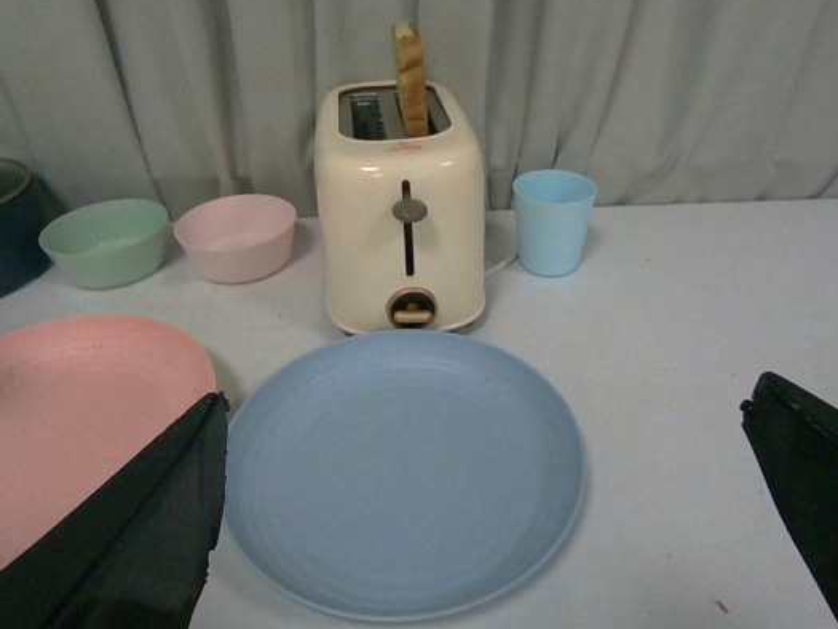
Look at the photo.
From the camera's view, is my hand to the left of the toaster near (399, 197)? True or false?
False.

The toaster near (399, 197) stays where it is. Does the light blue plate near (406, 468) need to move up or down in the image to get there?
Up.

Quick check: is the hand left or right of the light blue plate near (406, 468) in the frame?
Right.

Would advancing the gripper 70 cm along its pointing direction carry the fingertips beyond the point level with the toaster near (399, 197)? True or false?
True.

